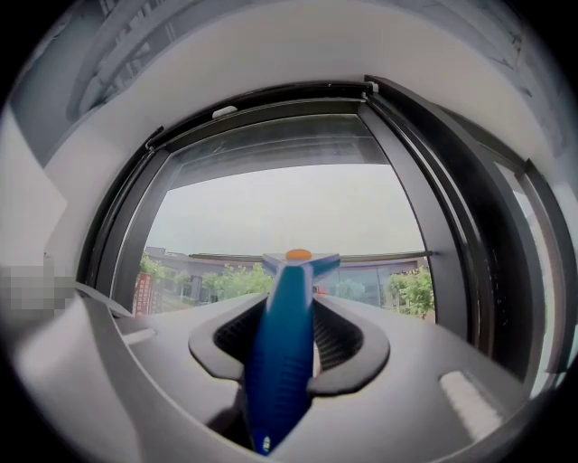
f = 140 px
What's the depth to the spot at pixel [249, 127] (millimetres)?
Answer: About 380mm from the camera.
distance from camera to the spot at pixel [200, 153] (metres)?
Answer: Around 0.383m.
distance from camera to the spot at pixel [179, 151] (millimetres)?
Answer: The camera is 422mm from the spot at pixel [179, 151].
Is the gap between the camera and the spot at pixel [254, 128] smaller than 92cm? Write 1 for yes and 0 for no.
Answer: 1
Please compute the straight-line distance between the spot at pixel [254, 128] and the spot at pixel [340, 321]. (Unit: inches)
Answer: approx 19.9in
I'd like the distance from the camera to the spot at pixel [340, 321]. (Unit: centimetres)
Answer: Roughly 6.4cm.
